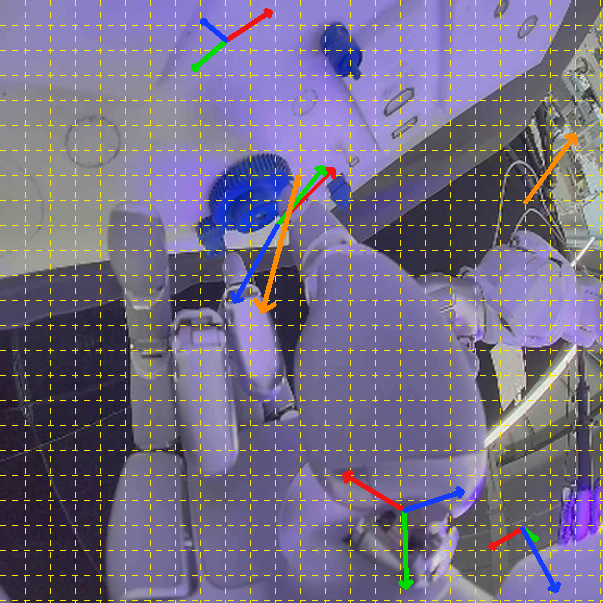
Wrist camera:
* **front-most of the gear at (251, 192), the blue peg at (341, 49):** the blue peg
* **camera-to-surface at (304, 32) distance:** 6.6 cm
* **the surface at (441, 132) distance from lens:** 20.3 cm
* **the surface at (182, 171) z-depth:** 10.6 cm
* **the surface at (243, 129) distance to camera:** 10.3 cm
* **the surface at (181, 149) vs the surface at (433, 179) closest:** the surface at (181, 149)
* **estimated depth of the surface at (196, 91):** 7.0 cm
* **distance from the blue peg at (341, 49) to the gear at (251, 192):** 8.6 cm
